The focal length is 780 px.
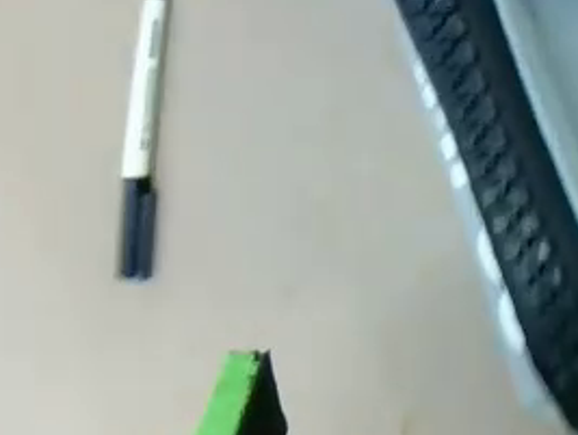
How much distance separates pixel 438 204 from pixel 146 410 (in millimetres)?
192

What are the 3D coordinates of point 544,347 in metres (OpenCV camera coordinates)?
(0.067, 0.035, 0.201)

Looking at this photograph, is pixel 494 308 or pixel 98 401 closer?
pixel 494 308

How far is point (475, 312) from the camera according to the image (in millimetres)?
303

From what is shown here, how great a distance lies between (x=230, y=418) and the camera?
130 mm

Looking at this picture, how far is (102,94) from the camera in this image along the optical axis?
0.405 metres

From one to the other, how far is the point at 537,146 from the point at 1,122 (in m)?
0.351

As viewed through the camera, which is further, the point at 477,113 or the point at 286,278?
the point at 286,278

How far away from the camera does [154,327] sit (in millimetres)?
391

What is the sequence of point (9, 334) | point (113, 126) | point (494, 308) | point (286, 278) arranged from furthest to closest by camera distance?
point (9, 334)
point (113, 126)
point (286, 278)
point (494, 308)

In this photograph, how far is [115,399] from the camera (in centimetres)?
40.8

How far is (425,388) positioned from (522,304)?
124 millimetres

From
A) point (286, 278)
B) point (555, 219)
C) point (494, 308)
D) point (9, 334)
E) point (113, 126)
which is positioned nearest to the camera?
point (555, 219)

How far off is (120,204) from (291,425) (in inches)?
5.51

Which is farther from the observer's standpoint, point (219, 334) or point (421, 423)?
point (219, 334)

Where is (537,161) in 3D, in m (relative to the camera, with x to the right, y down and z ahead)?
(0.063, -0.014, 0.194)

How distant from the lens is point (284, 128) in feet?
1.134

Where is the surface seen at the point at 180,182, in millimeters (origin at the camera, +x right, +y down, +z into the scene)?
(-52, -16, 377)

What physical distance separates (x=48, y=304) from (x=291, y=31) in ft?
0.687

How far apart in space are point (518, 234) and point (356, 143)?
137 mm

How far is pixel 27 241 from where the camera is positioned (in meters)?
0.441

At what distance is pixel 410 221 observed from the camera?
31.6 centimetres

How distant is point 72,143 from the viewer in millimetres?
418
